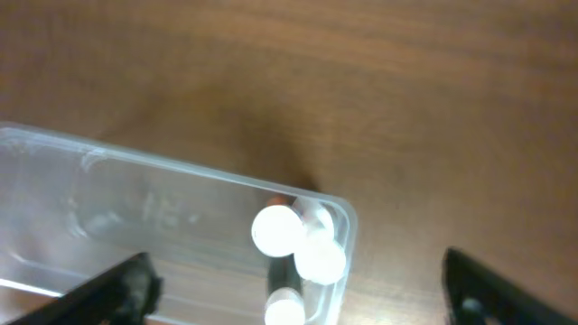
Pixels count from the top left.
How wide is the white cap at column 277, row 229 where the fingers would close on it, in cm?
roughly 3.6 cm
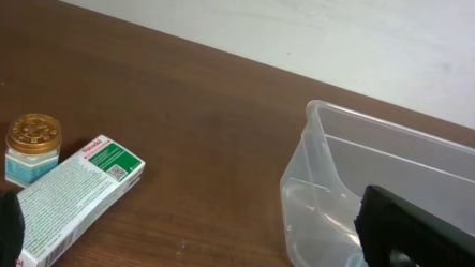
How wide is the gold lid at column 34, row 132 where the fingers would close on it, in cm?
roughly 3.7 cm
